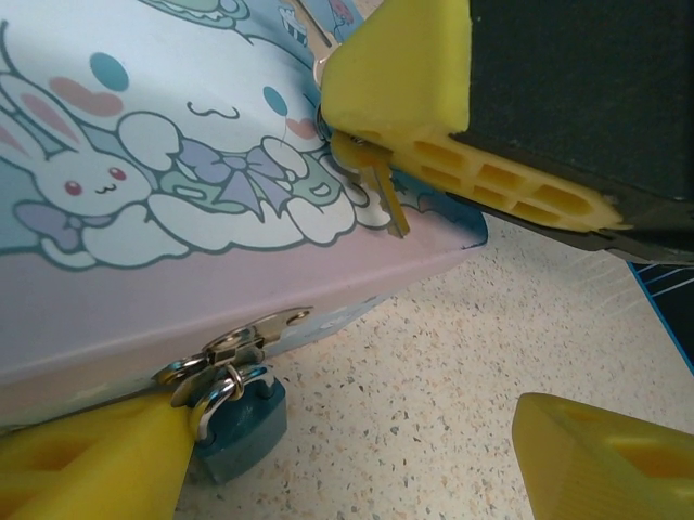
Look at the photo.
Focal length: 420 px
- Find the distance between the spot at pixel (x=343, y=207) and the camera.
- Around 8.7 cm
- please estimate depth for the blue-teal padlock at (x=242, y=425)
- Around 10.0 cm
- Next: the cartoon-print tin at (x=164, y=205) or the key at (x=385, y=199), which is closer to the camera?
- The cartoon-print tin
- Quick one: depth of the spot at pixel (x=323, y=174)?
- Around 8.9 cm
- distance camera the spot at pixel (x=144, y=108)
- Around 6.8 cm
